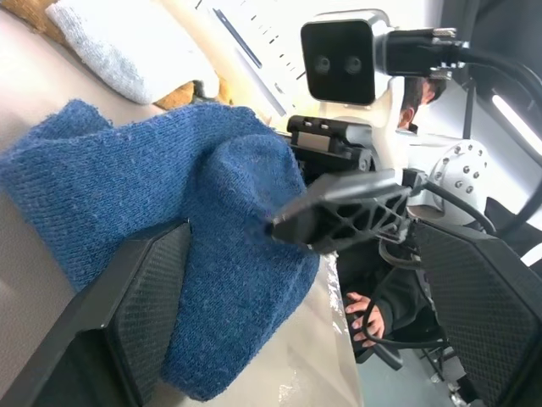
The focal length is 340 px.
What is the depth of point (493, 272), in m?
0.07
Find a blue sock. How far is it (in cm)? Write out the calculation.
Location: (196, 220)
Endpoints: (68, 103), (284, 319)
Size in pixels = √((284 - 68)² + (319 - 103)²) = 305 px
Real size ≈ 9.3 cm
Depth = focal length × real size / size in pixels = 340 × 9.3 / 305 = 10.4 cm
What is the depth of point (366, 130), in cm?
16.2
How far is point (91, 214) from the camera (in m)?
0.07
